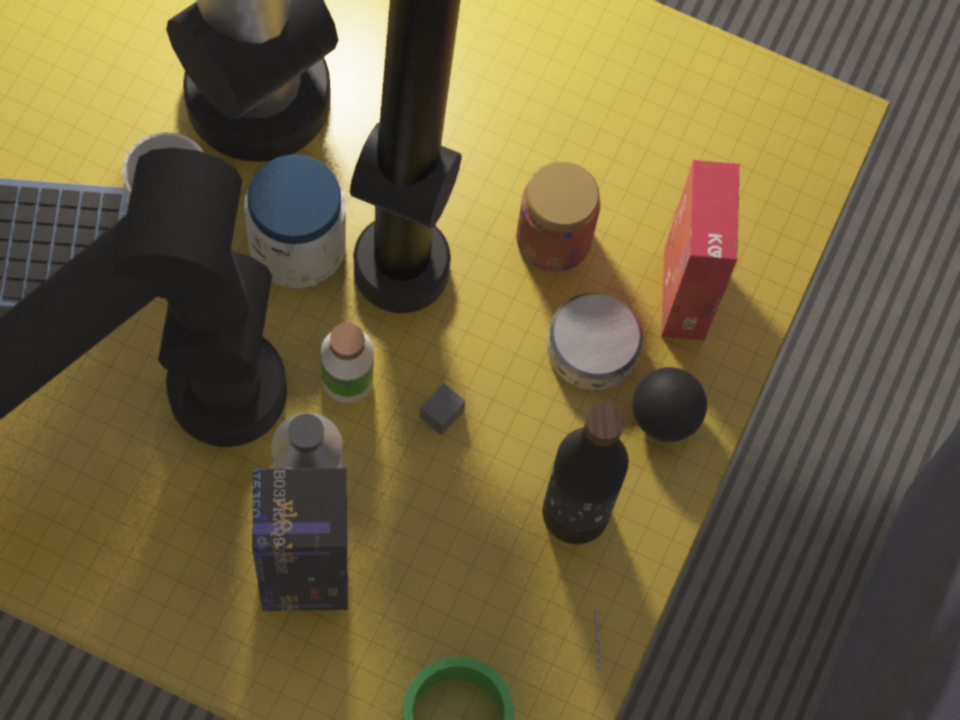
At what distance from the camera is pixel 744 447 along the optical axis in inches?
109.32

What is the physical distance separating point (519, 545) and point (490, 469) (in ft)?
0.244

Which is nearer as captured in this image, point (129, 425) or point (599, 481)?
point (599, 481)

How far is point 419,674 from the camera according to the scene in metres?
1.682

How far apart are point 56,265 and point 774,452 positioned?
1.244 m

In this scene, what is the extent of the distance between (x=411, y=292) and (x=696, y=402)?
0.900ft

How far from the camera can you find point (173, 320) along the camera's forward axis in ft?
5.339

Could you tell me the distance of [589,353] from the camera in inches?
71.39

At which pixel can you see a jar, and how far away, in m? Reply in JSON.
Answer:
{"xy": [296, 220], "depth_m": 1.770}

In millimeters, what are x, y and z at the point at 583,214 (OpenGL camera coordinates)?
(92, 129, -1797)

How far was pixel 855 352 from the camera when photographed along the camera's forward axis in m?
2.839

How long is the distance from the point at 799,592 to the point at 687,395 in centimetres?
100.3

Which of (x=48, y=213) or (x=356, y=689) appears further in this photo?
(x=48, y=213)

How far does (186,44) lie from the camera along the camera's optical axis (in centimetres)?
179.7

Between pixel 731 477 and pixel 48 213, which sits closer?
pixel 48 213

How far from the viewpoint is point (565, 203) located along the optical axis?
1.800 meters

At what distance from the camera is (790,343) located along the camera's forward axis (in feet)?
9.315

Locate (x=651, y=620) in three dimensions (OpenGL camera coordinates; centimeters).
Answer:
(14.9, -22.6, -176.0)
